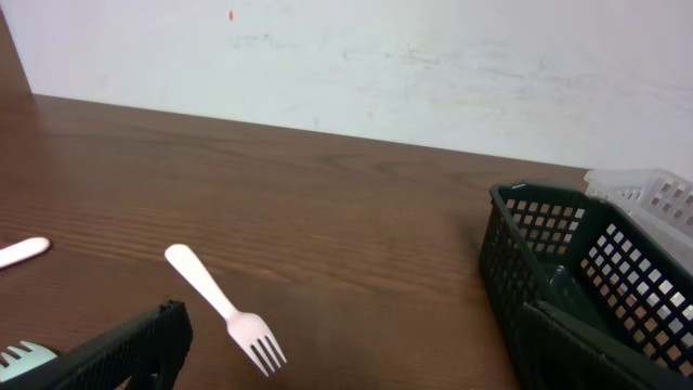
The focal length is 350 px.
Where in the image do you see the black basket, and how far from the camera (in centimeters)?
(563, 270), 37.0 centimeters

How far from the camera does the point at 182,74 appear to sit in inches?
22.13

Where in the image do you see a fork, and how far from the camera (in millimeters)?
[222,309], 282 millimeters

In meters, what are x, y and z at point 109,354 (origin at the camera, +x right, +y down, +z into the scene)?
(-0.047, 0.032, 0.069)

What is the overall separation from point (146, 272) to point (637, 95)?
28.22 inches

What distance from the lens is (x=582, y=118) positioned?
576 mm

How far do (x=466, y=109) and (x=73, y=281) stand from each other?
0.549 meters

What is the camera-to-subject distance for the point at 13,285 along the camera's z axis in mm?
278

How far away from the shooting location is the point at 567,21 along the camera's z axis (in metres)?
0.493

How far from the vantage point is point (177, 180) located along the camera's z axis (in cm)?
43.3

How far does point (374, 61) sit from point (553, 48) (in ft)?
0.870

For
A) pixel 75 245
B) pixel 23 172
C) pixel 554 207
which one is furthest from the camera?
pixel 23 172

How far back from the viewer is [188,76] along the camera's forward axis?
1.849ft

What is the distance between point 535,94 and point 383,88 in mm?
241

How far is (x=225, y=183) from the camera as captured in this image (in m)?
0.439

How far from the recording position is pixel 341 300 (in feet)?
1.011

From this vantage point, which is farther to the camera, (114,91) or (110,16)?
(114,91)

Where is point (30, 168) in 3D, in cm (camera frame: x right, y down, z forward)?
(-37.8, -3.2, 41.3)

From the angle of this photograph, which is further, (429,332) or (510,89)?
(510,89)

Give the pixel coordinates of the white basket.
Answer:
(651, 195)
